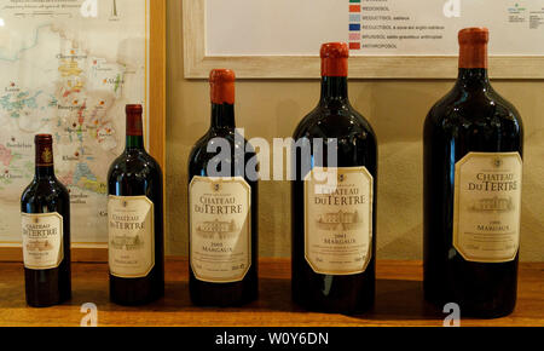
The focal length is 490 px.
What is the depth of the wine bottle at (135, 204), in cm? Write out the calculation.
Endpoints: (134, 103), (136, 305)
True span ≈ 34.9 cm
Span in pixels = √((136 - 134)² + (305 - 103)²) = 202 px
Depth = focal length · true span / span in pixels = 490 · 34.9 / 202 = 84.7 cm
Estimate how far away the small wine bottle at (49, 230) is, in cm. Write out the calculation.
Endpoints: (43, 134), (47, 307)
True span ≈ 29.7 cm
Span in pixels = √((47 - 43)² + (307 - 134)²) = 173 px
Depth = focal length · true span / span in pixels = 490 · 29.7 / 173 = 84.1 cm
